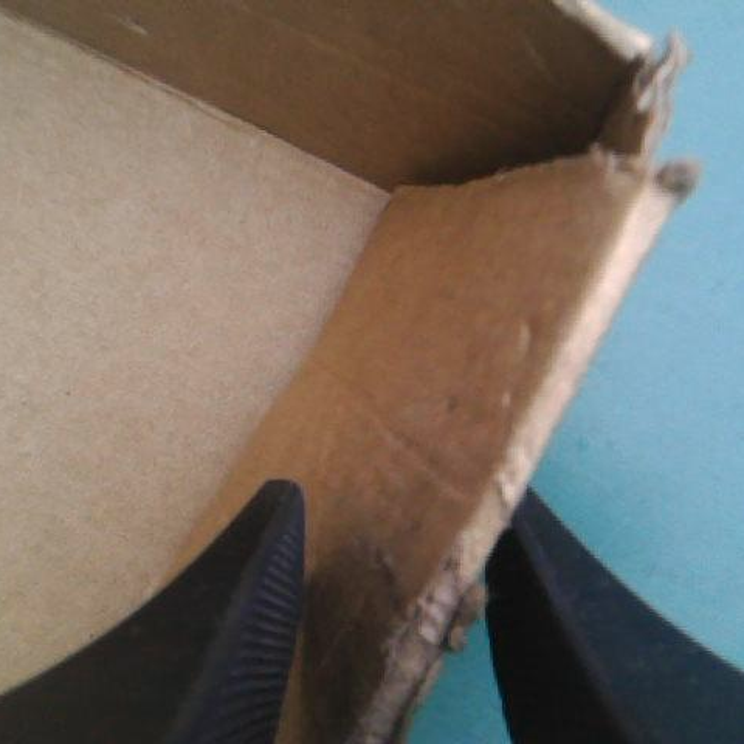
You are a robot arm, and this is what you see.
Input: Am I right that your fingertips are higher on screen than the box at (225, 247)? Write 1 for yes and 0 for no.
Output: 0.
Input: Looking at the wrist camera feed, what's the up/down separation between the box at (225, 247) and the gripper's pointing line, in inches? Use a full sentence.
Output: The tool-frame vertical offset from the gripper line to the box comes out to 1.0 in up.
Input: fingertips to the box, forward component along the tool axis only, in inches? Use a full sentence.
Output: Along the gripper's pointing direction, the box lies ahead of the fingertips by 3.6 in.
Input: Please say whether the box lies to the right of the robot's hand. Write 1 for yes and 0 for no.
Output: 0
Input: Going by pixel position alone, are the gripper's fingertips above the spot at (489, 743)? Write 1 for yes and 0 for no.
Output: 1.
